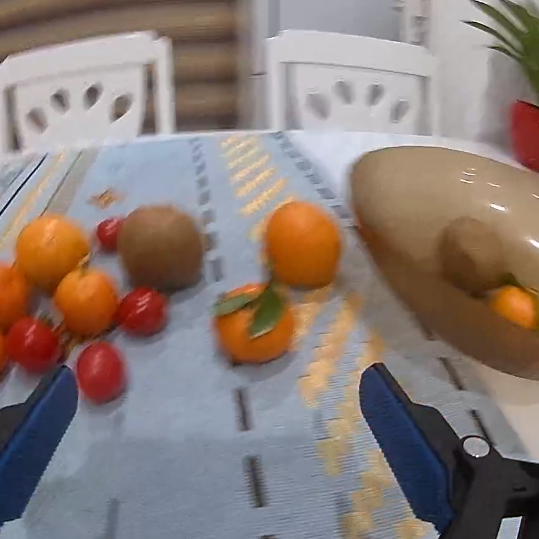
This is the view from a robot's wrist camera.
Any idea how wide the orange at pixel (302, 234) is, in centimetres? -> My estimate is 5.0 centimetres.
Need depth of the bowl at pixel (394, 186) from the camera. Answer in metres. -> About 0.295 metres from the camera.
